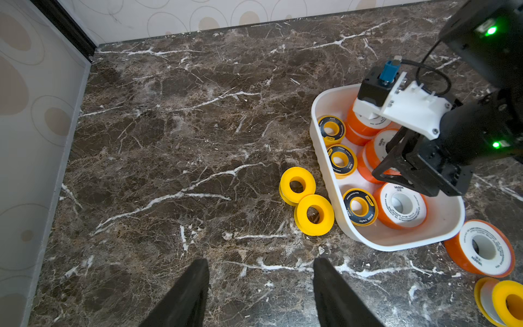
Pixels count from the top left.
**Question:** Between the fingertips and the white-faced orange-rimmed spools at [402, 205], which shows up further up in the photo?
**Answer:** The white-faced orange-rimmed spools at [402, 205]

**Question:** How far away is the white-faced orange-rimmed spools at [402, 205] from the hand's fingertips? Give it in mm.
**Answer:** Roughly 301 millimetres

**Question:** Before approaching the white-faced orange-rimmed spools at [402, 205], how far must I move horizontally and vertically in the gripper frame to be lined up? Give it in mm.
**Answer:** Right 227 millimetres, down 100 millimetres

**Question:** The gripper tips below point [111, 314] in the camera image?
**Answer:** No

